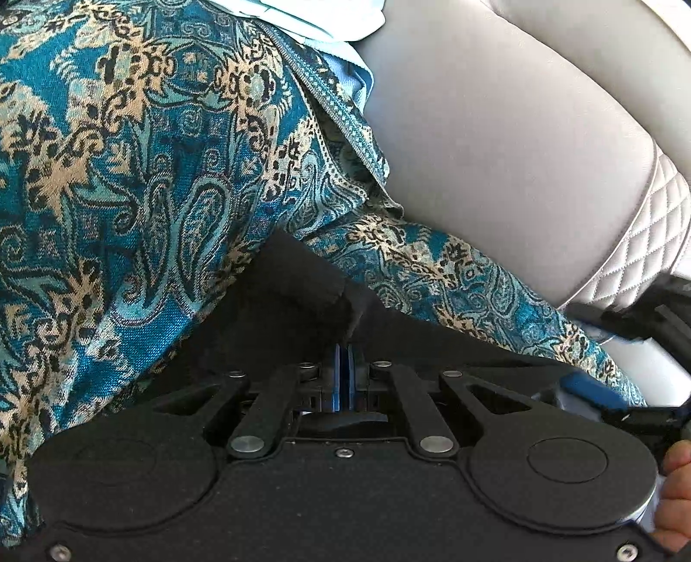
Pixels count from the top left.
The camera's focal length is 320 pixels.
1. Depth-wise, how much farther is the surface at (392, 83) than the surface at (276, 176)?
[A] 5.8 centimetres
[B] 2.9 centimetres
[A]
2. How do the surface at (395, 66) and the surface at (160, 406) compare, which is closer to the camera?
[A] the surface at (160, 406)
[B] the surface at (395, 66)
[A]
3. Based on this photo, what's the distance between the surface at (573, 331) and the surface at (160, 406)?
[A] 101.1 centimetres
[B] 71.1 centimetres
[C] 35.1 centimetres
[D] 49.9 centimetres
[C]
